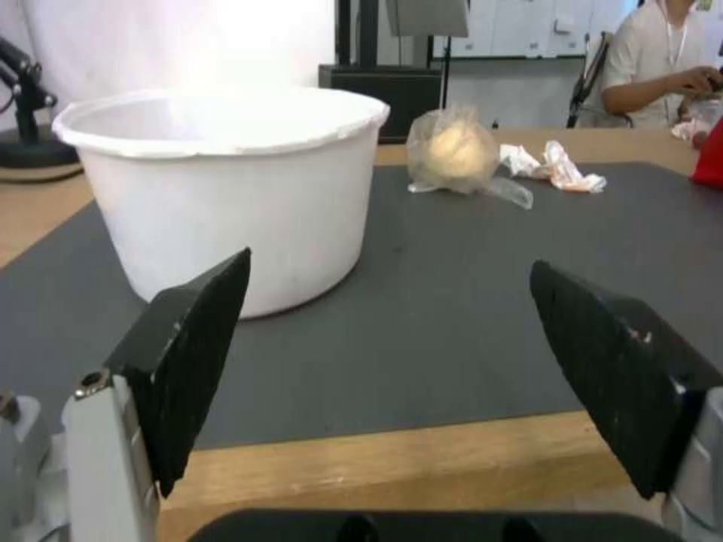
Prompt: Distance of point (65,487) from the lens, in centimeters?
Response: Maybe 7.0 cm.

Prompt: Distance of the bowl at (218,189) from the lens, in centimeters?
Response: It's 18.6 cm away.

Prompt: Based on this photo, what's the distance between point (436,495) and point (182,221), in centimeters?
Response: Just about 16.6 cm.

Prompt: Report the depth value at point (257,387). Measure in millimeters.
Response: About 198 mm from the camera.

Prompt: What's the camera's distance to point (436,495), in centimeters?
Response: The camera is 17.1 cm from point (436,495).

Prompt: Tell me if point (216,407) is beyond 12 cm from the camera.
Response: yes

